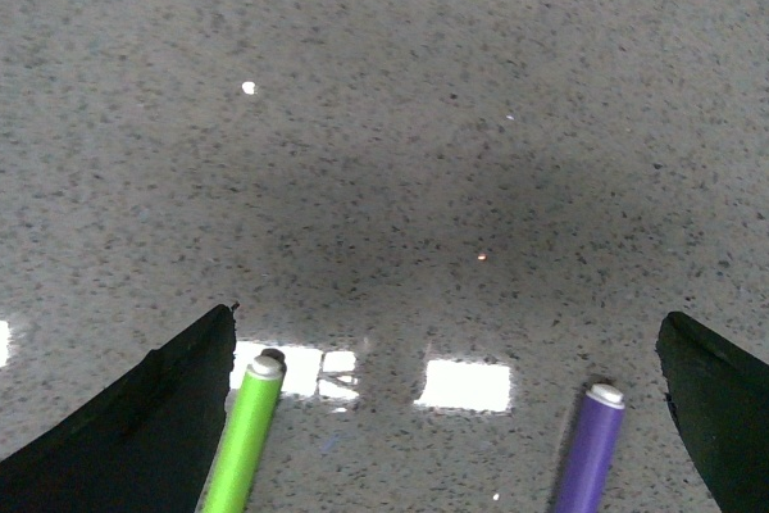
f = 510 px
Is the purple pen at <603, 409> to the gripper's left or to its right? Right!
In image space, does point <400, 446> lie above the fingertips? No.
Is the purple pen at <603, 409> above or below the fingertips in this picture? In the picture, the purple pen at <603, 409> is below the fingertips.
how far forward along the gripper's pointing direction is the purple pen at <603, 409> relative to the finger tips 0.056 m more.
